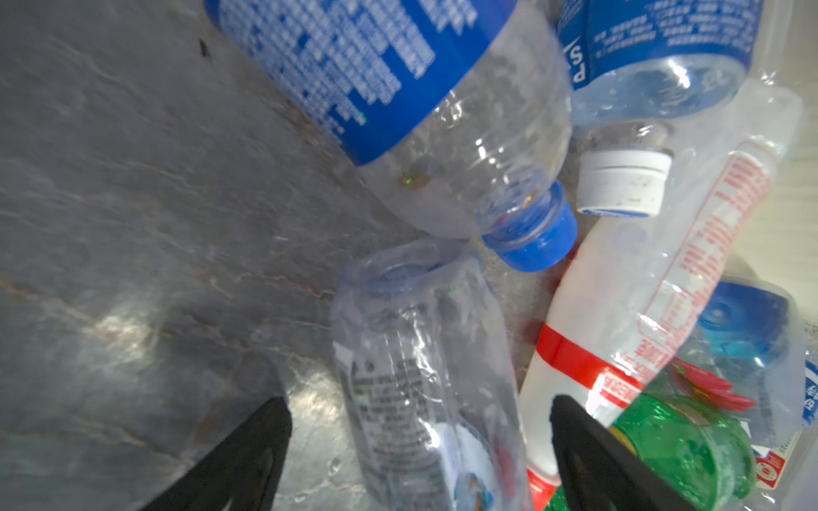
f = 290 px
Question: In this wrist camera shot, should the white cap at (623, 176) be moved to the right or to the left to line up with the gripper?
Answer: left

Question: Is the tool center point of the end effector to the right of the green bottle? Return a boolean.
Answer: false

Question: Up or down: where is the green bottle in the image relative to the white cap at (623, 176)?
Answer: down

